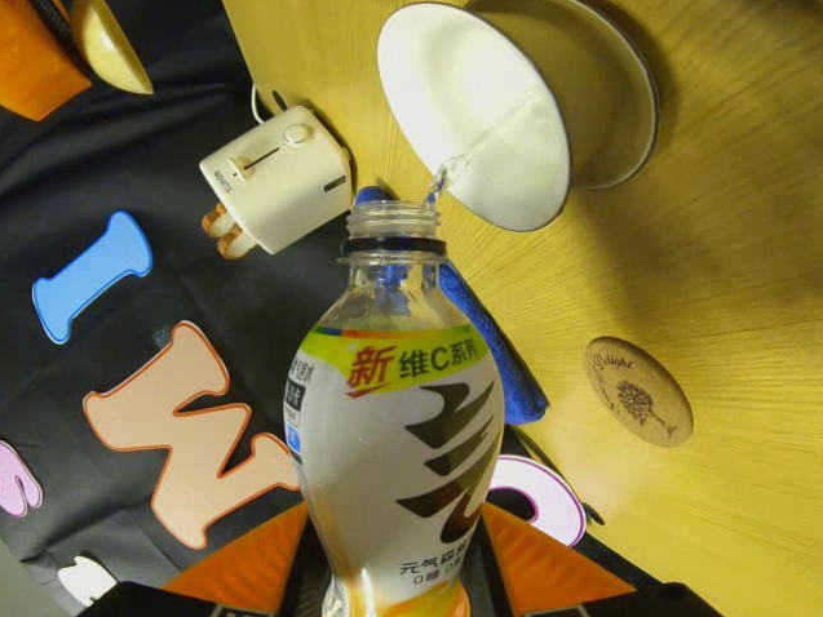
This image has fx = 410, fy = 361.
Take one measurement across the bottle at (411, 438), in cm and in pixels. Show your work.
Real size ~ 5.3 cm
Edges: (287, 438), (500, 438)
Apparent size = 500 - 287 = 213 px
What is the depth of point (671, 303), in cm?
17.4
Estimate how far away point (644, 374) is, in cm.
23.0
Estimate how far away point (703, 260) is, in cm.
13.7
